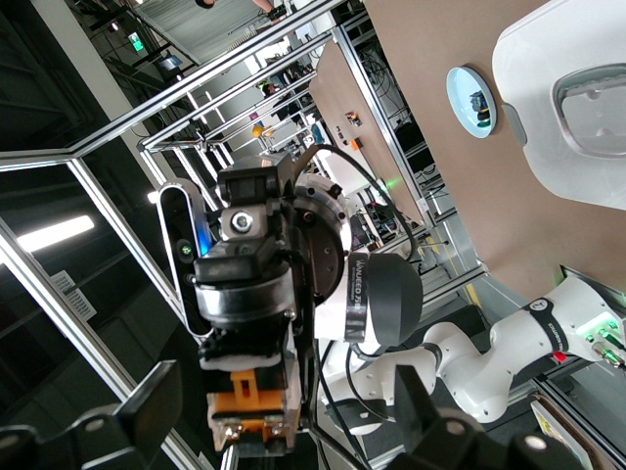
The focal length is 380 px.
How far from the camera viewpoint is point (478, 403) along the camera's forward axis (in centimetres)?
78.2

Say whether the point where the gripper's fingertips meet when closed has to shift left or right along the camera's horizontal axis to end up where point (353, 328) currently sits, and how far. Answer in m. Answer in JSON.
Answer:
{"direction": "right", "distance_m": 0.043}

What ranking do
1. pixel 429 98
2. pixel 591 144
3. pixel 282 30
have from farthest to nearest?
pixel 282 30 → pixel 429 98 → pixel 591 144

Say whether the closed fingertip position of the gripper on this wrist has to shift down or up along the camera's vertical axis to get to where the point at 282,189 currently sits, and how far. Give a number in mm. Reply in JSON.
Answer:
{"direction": "up", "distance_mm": 87}

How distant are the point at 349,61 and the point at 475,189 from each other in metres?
1.167

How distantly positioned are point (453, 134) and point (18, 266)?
4.018ft

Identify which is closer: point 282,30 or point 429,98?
point 429,98

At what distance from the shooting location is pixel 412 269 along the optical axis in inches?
13.08

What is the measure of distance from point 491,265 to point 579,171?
105.4 cm

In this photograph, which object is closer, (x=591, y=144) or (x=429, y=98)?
(x=591, y=144)

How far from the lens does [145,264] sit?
56.68 inches

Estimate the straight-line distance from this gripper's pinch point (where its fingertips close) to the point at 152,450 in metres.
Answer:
0.060

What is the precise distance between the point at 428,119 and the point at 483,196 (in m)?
0.322

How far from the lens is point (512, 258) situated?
47.76 inches

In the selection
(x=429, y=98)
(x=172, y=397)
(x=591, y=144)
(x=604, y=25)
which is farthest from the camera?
(x=429, y=98)

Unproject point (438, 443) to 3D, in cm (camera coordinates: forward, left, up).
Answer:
(9.9, -3.2, -5.4)

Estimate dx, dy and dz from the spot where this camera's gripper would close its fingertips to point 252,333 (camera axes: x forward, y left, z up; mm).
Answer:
(16, 19, 14)

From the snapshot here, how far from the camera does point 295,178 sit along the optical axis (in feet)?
0.882

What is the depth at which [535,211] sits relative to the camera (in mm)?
916

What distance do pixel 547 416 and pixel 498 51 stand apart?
170.3cm

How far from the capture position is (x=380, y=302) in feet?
1.017

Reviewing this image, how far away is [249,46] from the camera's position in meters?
1.356

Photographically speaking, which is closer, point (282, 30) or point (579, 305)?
point (579, 305)

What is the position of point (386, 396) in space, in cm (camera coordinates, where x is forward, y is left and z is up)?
(72.3, -13.7, -30.5)

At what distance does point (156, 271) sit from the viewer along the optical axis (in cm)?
146.2

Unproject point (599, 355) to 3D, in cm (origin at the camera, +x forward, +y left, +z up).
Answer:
(84.7, -64.1, -26.9)

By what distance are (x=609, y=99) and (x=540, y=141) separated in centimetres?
13.4
